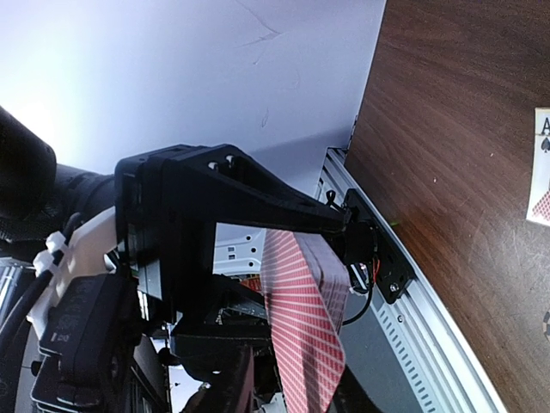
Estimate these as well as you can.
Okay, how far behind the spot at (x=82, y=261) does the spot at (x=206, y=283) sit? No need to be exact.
Close to 86 mm.

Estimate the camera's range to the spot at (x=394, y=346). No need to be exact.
The camera is 368 mm from the spot at (x=394, y=346).

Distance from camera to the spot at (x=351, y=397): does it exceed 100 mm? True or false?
False.

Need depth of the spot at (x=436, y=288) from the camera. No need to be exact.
That's 305 mm.

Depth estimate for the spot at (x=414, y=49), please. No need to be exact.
314 mm from the camera.

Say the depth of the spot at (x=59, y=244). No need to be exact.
82 mm, roughly.

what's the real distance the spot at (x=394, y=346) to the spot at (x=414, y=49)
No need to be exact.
Roughly 411 mm.

